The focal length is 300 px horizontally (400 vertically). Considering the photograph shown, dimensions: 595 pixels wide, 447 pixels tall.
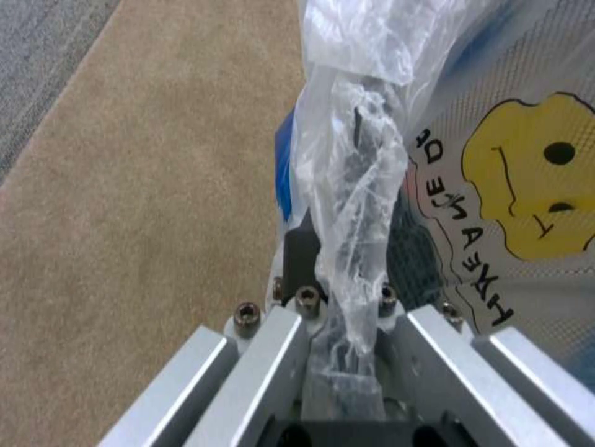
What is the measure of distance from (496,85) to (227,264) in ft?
1.113

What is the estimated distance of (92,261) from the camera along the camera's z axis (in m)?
0.383

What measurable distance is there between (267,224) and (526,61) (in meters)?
0.345

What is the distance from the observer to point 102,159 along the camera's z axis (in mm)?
444

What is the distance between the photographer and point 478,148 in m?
0.209

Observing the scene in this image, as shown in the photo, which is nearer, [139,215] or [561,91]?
[561,91]

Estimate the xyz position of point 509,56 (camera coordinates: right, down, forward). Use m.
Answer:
(0.124, -0.073, 0.174)

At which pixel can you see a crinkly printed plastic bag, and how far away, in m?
(527,179), 0.197 m

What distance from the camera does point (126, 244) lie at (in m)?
0.401

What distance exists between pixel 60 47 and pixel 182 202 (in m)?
0.324

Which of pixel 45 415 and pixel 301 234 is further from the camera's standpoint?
pixel 45 415

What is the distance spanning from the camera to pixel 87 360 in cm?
34.0

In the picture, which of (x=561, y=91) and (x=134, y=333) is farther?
(x=134, y=333)

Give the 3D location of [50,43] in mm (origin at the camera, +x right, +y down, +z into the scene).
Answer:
(-424, -235, 516)

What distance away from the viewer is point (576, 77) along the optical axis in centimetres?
16.2

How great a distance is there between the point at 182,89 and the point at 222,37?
14.3cm

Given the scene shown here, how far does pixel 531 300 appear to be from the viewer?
0.213 metres

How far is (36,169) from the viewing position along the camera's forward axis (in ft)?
1.362
